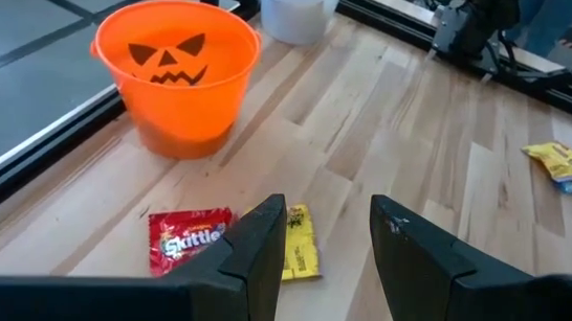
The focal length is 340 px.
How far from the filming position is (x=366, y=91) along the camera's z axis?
513mm

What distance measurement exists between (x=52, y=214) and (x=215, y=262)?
12.63 inches

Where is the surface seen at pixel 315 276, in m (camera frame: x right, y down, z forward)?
(0.029, 0.109, 0.320)

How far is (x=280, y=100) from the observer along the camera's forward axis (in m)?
0.467

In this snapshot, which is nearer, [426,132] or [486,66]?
[426,132]

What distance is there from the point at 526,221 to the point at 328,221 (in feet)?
0.847

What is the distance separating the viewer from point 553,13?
1.449m

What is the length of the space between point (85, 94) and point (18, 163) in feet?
4.570

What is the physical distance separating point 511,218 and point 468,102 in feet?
0.713

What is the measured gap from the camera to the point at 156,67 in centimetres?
40.0

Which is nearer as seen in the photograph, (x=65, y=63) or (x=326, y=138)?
(x=326, y=138)

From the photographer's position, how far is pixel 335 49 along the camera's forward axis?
0.572 metres

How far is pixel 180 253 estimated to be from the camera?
0.303 m

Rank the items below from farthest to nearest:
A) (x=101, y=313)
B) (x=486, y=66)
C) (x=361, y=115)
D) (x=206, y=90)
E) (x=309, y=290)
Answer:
(x=486, y=66) > (x=361, y=115) > (x=309, y=290) > (x=206, y=90) > (x=101, y=313)

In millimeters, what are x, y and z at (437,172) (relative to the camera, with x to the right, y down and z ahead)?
(198, 15, 433)

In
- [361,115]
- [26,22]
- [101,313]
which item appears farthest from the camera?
[26,22]

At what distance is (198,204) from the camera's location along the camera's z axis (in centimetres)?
34.7

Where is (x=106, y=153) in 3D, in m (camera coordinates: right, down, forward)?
(-0.190, -0.008, 0.366)

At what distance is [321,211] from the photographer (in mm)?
366

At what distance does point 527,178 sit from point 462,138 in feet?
0.331

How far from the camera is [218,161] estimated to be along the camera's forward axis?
0.384 m

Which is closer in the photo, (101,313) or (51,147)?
(101,313)
